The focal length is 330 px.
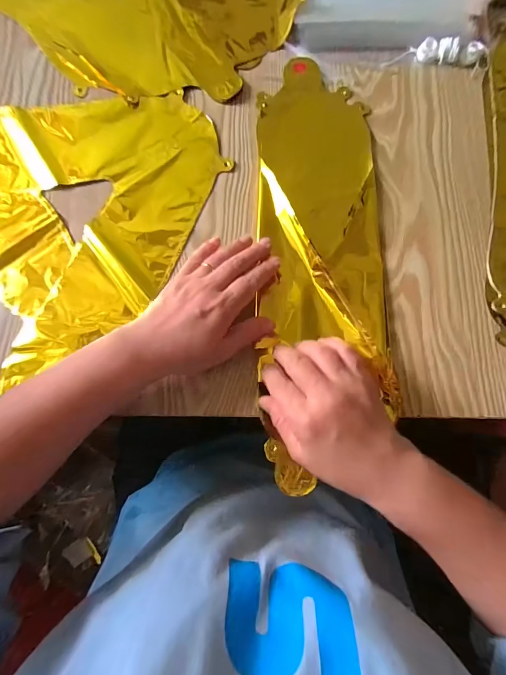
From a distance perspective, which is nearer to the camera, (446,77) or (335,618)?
(335,618)

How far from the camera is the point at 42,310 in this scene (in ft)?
1.135

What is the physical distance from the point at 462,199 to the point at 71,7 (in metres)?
0.530

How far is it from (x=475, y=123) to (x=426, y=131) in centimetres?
5.9

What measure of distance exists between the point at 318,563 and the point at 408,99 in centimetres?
47.9

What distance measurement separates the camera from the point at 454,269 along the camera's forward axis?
1.110 feet

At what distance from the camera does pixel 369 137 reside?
0.369 m

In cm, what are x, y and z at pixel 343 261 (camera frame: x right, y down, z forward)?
(9.2, -7.7, 33.5)

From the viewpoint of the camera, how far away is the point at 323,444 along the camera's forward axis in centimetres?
23.6

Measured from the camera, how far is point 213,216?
0.361 m

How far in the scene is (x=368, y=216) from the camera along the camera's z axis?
0.348 metres

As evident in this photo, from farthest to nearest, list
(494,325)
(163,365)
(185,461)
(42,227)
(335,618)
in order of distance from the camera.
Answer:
(185,461)
(42,227)
(494,325)
(163,365)
(335,618)

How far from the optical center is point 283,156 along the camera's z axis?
36.8 cm

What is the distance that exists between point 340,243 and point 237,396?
186 millimetres

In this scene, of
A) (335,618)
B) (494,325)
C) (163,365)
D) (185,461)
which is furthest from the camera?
(185,461)

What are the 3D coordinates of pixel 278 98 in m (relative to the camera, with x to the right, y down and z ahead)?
(0.030, -0.276, 0.384)

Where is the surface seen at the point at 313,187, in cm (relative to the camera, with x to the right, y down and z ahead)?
(6.5, -16.0, 35.5)

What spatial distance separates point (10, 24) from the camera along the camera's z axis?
1.384 feet

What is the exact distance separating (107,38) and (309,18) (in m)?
0.242

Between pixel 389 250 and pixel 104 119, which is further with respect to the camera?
pixel 104 119

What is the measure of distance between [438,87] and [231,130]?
0.251 metres

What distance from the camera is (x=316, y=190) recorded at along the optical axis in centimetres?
35.4
